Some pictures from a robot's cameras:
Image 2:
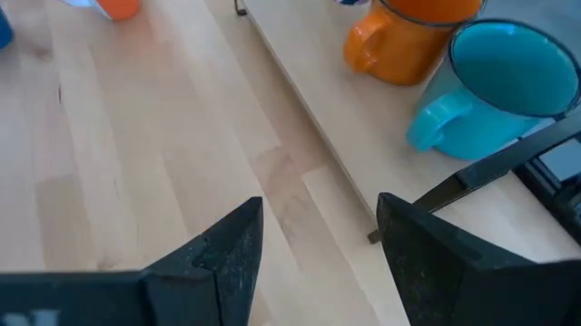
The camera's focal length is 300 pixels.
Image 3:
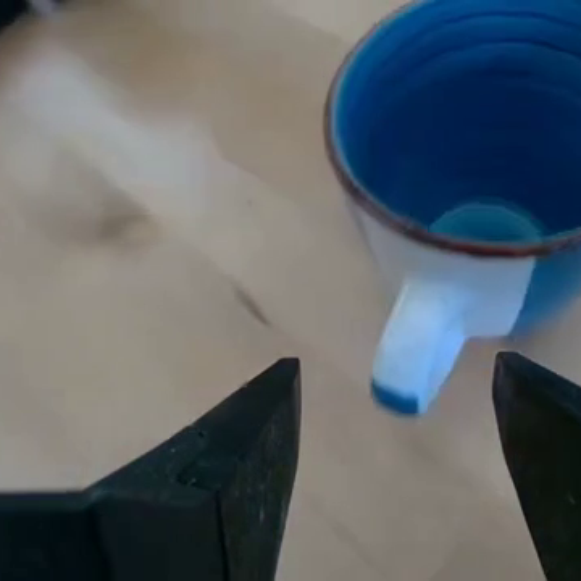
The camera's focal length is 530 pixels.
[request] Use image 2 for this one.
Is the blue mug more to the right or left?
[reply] right
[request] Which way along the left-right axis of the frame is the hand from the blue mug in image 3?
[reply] left
